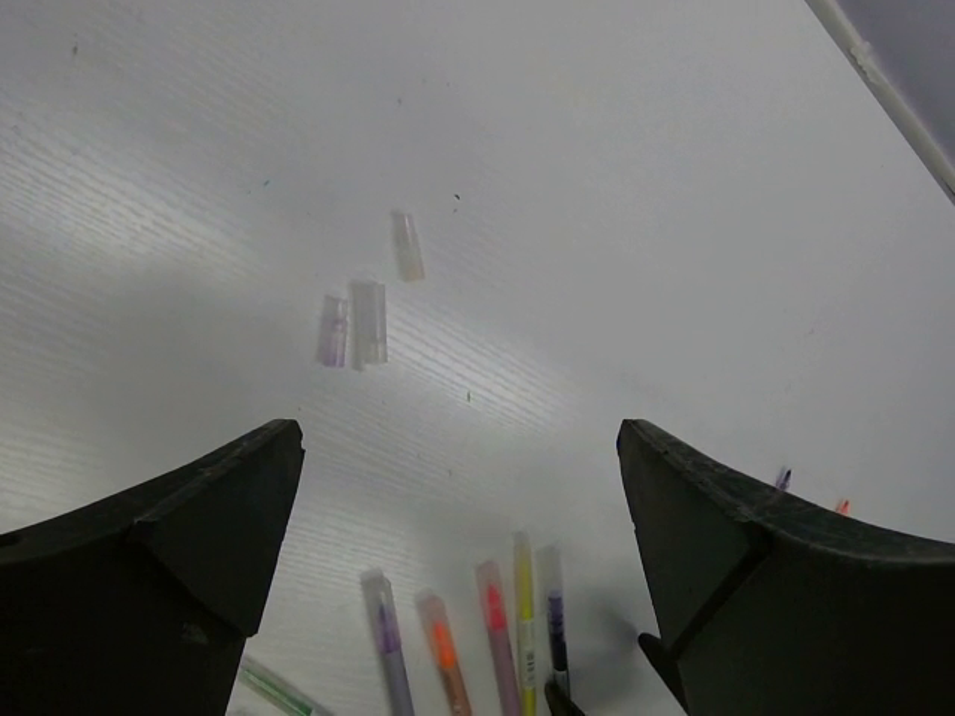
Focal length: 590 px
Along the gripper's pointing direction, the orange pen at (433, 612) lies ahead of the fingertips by 1.8 cm.
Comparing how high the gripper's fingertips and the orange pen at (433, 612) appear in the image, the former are higher.
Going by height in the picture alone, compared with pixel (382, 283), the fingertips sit lower.
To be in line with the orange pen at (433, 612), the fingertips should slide 2.1 cm to the left.
